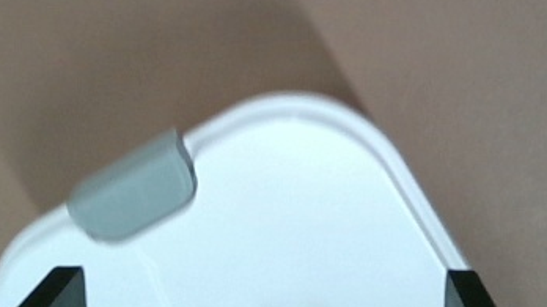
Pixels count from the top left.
If an outpainting tool extended the scene outward past the lid near (315,224), away from the clip near (131,186), which border would grow, left or right? -> Right
If x were measured rightward from the left edge, which of the clip near (131,186) and the image centre would have the higher x, the object or the centre? -> The centre
